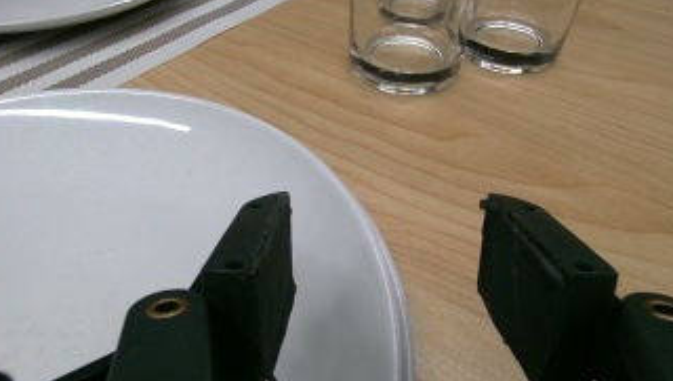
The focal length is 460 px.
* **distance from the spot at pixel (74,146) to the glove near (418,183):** not in frame
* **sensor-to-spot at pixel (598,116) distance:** 8.4 in
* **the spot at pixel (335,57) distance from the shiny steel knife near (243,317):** not visible
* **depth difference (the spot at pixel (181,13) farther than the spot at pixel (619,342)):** 8.6 in
